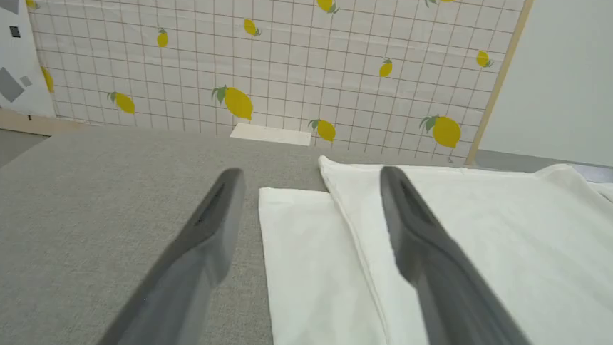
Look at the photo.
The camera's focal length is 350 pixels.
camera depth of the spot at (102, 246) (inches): 11.9
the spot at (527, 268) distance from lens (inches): 12.9
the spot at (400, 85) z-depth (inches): 36.9
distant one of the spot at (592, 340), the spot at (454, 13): spot at (454, 13)
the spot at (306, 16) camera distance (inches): 33.8
